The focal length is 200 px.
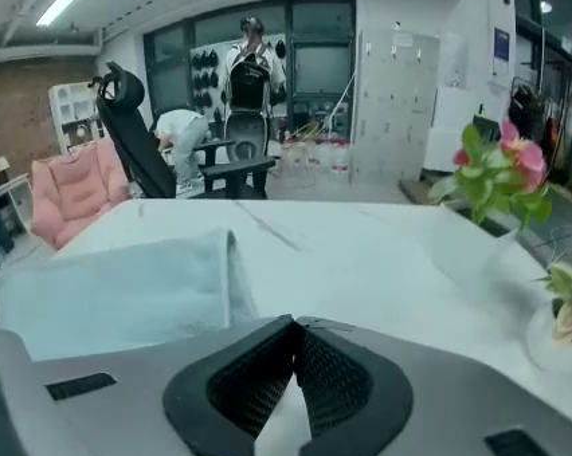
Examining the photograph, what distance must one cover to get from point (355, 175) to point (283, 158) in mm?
963

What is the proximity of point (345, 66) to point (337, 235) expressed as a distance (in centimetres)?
318.2

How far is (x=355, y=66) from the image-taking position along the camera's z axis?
2281mm

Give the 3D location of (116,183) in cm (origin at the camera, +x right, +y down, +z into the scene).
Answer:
(-107.9, -27.3, 106.5)

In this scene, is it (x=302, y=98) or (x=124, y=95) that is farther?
(x=302, y=98)

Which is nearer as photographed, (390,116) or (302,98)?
(390,116)

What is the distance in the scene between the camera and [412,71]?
1.64m

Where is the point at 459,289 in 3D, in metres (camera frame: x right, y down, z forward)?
(0.174, 0.064, 0.162)

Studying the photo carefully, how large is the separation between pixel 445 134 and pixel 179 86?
4076 mm

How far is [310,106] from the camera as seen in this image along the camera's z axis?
2.69 m

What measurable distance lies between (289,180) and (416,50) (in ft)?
7.24

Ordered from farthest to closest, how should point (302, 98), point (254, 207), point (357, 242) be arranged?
point (302, 98) → point (254, 207) → point (357, 242)

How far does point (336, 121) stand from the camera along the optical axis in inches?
107.24

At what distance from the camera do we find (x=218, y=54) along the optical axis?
8.221 feet

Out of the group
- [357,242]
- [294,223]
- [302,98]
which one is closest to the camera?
[357,242]

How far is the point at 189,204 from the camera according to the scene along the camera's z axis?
0.33m

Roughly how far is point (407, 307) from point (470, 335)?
0.06 m

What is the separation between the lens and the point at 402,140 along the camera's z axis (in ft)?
6.84

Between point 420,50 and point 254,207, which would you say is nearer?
point 254,207

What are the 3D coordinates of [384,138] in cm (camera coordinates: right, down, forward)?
(116.7, -105.7, 212.6)

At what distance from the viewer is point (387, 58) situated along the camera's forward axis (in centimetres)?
163.8

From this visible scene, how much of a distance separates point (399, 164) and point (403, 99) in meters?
0.78

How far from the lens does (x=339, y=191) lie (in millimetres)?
2312
